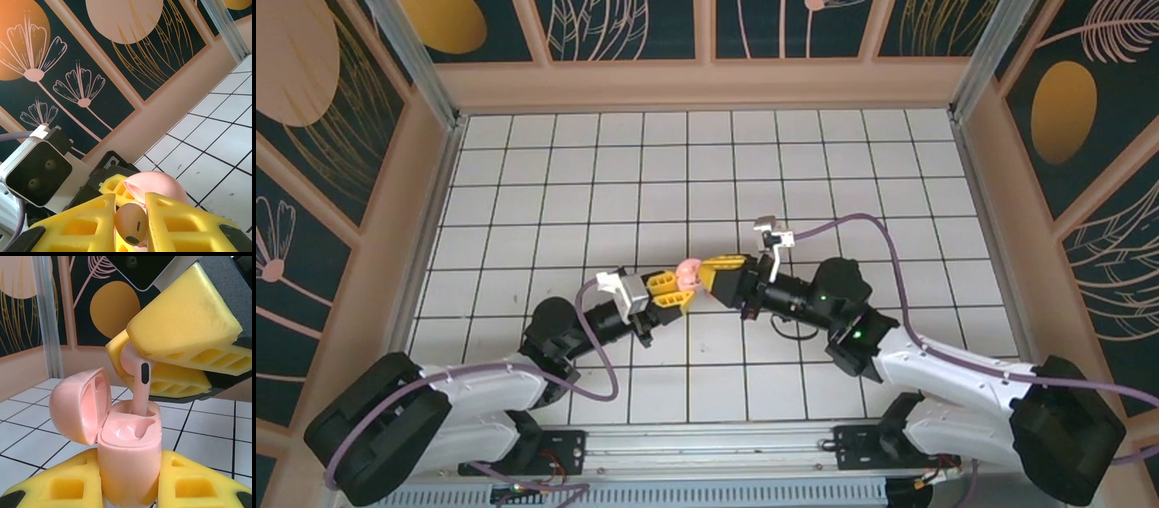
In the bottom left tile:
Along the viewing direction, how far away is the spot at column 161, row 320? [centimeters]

Roughly 9.0 centimeters.

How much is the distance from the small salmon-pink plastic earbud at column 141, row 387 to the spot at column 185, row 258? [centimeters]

Just about 11.2 centimeters.

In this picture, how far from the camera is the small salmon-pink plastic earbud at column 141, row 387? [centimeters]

Maybe 9.4 centimeters.

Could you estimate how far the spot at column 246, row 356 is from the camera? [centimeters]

It's 10.9 centimeters away.

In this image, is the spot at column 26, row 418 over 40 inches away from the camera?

no

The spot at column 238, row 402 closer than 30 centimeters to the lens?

no

